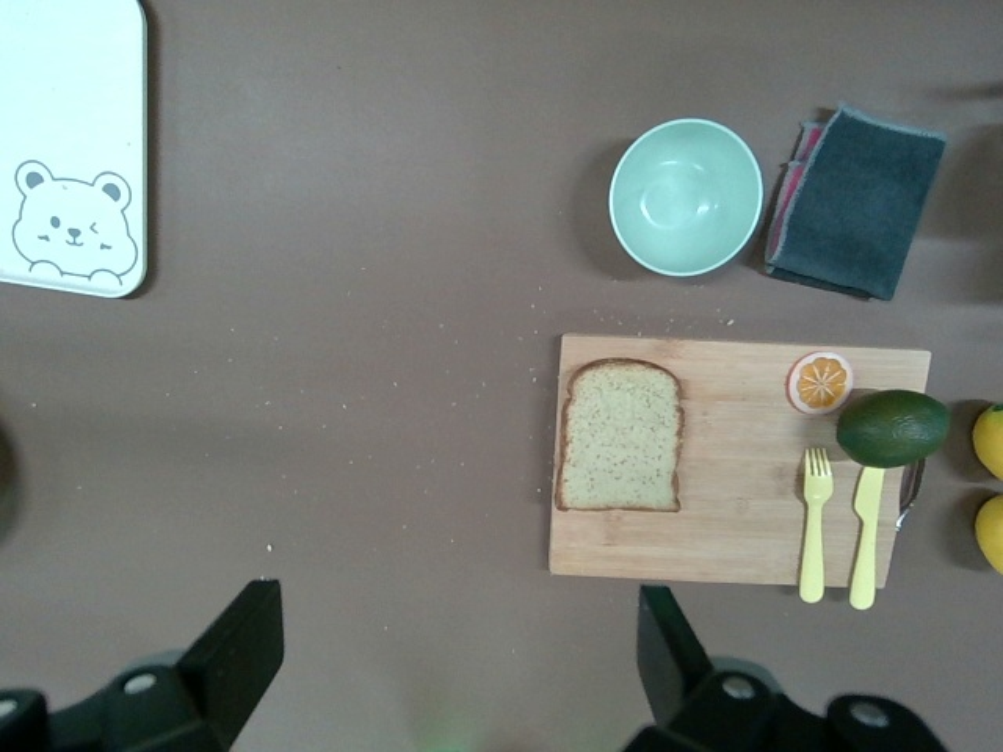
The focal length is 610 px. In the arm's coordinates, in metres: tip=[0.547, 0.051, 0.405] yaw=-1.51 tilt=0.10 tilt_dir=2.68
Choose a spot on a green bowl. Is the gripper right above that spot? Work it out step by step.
Green bowl: at (687, 180)
Spot straight below the gripper: (510, 355)
Gap right in the picture: about 0.149 m
Gap up in the picture: about 0.151 m
Picture right, in the arm's axes = (cos(yaw), sin(yaw)) = (cos(-1.51), sin(-1.51)) = (0.061, -0.998)
Picture up, in the arm's axes = (-sin(yaw), cos(yaw)) = (0.998, 0.061)
Move = gap right * picture right + gap up * picture up = 0.149 * (0.061, -0.998) + 0.151 * (0.998, 0.061) = (0.160, -0.139) m
New position = tip + move = (0.547, 0.051) + (0.160, -0.139) = (0.707, -0.088) m
Length of the move = sqrt(0.160^2 + (-0.139)^2) = 0.212 m
Lined up (within 0.02 m)? 0.212 >= 0.02, so no
